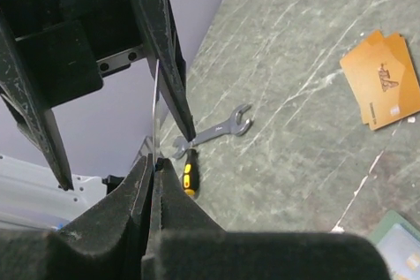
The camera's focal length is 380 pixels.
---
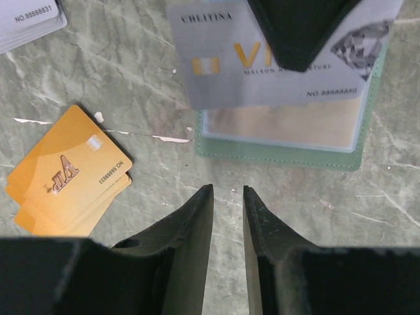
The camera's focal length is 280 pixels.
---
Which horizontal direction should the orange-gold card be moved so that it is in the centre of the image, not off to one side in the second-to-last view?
left
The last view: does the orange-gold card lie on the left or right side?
left
